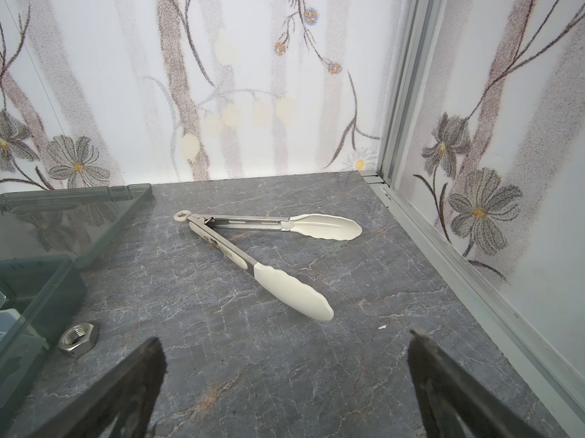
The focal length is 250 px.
Measured from the camera, the surface at column 400, row 70 sits behind the surface at column 302, row 250 by 114 mm.
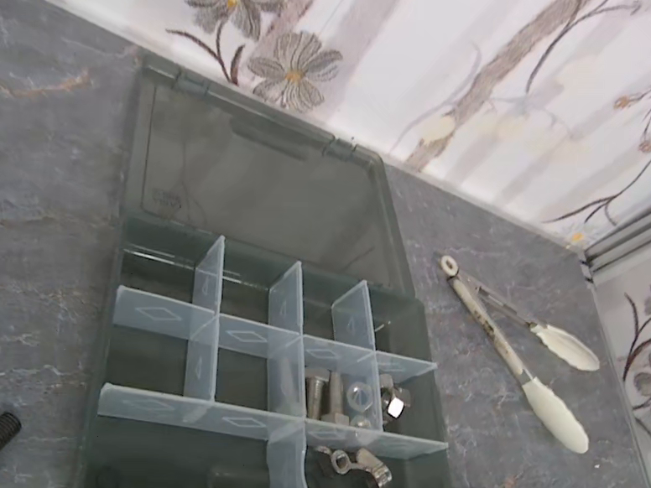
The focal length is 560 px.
Measured from the camera, the surface at column 498, row 204 sits behind the surface at column 221, row 78 by 212 mm.
